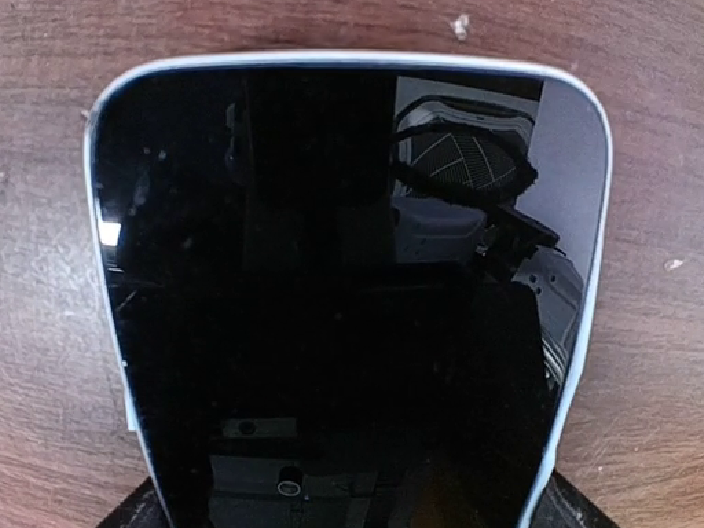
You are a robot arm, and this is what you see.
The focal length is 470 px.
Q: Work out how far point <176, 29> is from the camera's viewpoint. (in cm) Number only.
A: 6.7
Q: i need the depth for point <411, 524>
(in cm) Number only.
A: 8.9
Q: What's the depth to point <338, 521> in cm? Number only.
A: 8.8
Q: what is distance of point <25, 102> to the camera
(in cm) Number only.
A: 6.8
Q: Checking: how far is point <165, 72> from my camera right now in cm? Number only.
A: 6.5
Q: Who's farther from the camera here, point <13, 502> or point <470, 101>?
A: point <13, 502>
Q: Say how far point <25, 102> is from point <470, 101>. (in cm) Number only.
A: 8.0
